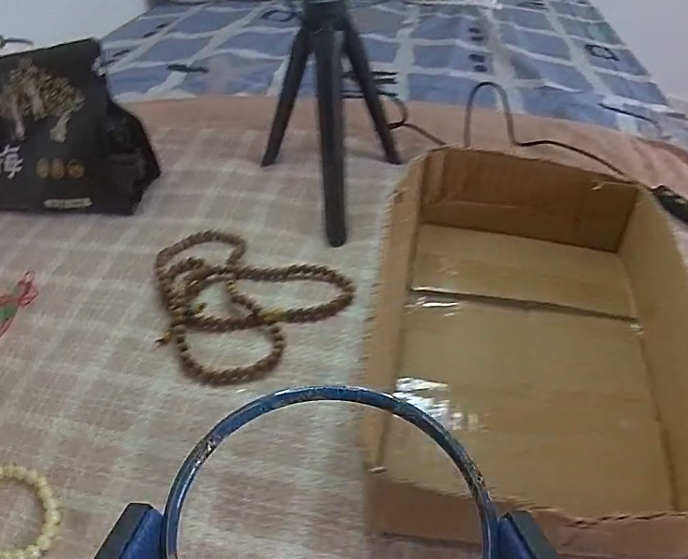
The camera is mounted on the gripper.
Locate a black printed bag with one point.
(x=29, y=145)
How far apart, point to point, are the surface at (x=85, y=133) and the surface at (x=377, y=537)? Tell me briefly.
Around 0.363 m.
